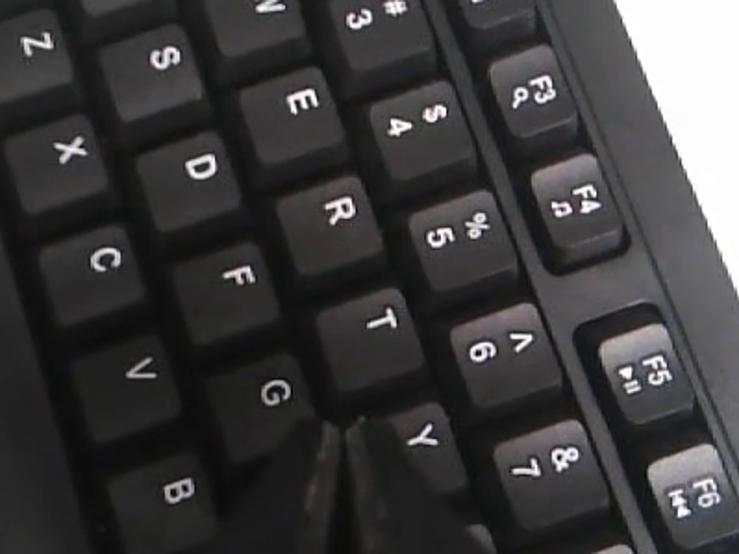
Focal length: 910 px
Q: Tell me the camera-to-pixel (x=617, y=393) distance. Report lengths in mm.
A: 141 mm
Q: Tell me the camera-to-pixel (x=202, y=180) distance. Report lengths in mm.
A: 145 mm
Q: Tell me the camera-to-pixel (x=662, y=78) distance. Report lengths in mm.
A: 171 mm
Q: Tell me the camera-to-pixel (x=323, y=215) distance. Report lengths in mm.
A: 145 mm
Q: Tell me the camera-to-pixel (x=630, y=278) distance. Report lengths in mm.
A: 147 mm
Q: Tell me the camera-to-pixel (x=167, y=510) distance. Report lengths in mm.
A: 137 mm
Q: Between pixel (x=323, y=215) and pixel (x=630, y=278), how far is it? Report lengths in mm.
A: 50 mm
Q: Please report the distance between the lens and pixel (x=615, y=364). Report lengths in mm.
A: 141 mm
